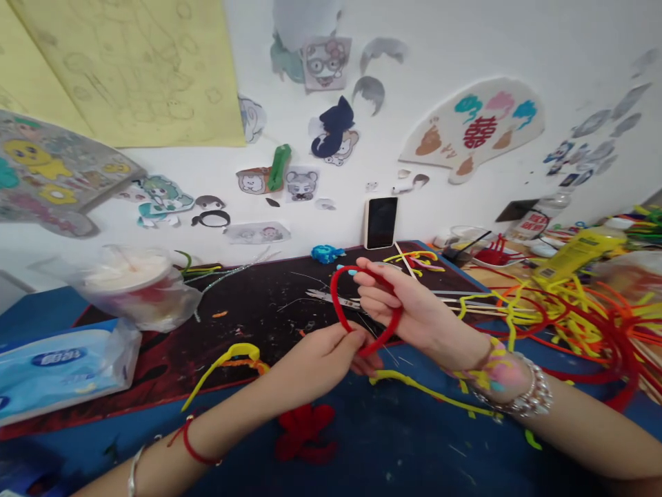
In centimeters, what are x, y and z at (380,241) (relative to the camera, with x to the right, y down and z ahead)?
(13.6, -2.3, 63.1)

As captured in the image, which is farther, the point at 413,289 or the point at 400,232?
the point at 400,232

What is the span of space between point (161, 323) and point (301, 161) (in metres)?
0.41

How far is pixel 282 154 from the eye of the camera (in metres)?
0.36

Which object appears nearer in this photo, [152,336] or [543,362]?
[152,336]

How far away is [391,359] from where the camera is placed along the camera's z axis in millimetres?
309

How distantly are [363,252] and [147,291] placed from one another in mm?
431

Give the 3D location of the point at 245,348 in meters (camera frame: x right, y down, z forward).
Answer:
(-0.117, 0.180, 0.280)

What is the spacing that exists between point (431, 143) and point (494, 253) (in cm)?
39.1

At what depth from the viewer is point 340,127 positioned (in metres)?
0.38

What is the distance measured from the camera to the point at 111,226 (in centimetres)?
36.1

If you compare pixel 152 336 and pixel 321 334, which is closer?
pixel 321 334

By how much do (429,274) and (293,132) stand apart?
438mm

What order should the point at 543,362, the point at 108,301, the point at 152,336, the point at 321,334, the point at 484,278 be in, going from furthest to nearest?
the point at 484,278 → the point at 543,362 → the point at 152,336 → the point at 108,301 → the point at 321,334

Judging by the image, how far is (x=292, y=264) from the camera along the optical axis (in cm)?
50.6

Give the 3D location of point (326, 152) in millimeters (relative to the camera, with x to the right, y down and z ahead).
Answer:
(-10, -225, 397)

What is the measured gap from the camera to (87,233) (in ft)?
1.16

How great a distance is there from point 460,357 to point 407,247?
413 mm

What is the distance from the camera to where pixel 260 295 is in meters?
0.39

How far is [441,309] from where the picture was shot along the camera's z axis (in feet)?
0.65

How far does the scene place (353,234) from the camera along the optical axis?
556mm

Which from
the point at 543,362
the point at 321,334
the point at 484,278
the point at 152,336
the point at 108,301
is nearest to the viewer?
the point at 321,334

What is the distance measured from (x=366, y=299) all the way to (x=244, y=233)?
13.59 inches
